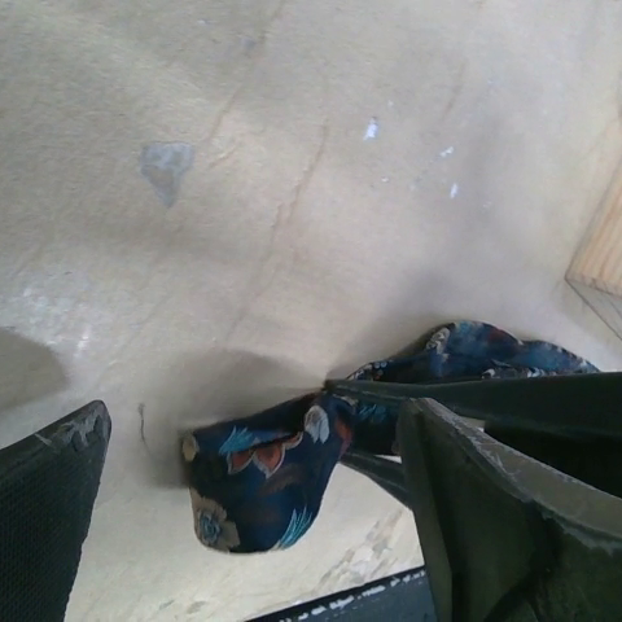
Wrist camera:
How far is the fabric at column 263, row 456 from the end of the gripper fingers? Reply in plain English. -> The fabric at column 263, row 456 sits 3.5cm from the gripper's fingertips.
